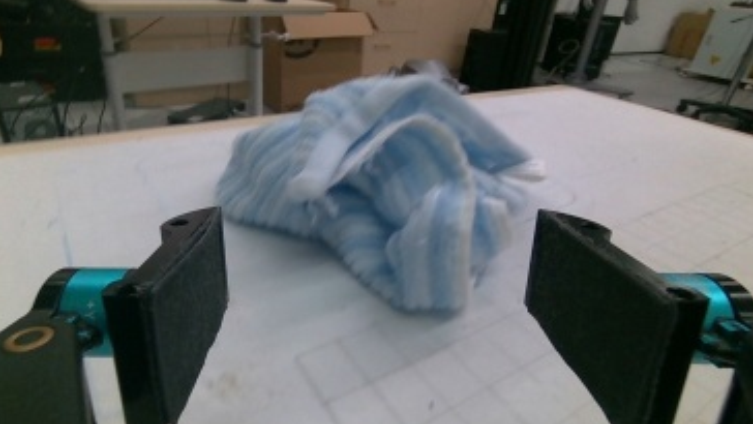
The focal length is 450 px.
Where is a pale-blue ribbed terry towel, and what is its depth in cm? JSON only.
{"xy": [377, 172], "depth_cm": 21.3}
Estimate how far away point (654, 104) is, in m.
2.851
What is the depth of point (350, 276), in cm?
22.5
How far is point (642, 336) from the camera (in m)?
0.067
